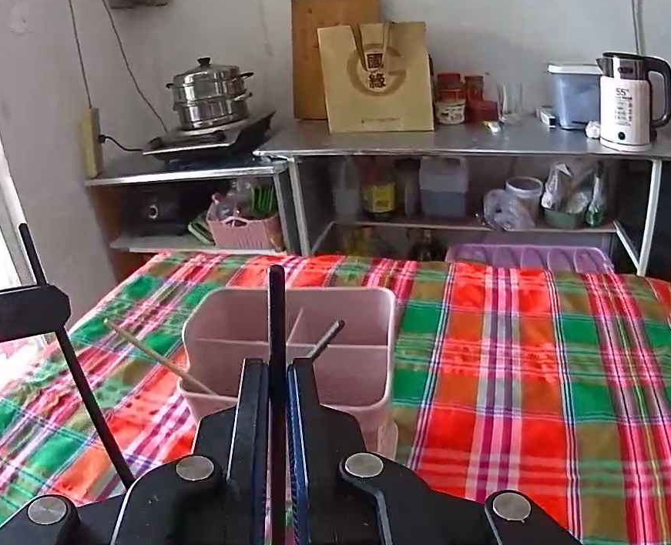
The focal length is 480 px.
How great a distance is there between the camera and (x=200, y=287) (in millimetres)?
658

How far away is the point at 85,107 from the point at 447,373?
1.470 metres

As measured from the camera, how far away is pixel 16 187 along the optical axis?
1178 millimetres

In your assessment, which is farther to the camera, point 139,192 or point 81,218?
point 139,192

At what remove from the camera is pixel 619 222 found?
1348mm

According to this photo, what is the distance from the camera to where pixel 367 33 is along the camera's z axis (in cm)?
119.7

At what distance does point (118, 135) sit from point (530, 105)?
144.5 centimetres

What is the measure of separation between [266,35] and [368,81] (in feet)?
1.709

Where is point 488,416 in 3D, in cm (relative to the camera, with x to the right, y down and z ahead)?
(14.1, 12.9, 40.2)

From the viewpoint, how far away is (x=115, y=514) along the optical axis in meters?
0.069

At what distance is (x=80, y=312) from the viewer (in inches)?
58.13

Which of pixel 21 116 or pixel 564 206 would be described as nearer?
pixel 21 116

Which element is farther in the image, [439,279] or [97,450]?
[439,279]

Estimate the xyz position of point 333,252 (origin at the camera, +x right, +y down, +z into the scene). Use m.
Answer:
(-0.005, -0.070, 1.641)

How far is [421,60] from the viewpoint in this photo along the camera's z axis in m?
1.218

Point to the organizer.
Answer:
(291, 354)

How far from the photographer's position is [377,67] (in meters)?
1.248

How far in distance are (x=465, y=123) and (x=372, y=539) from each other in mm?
1437
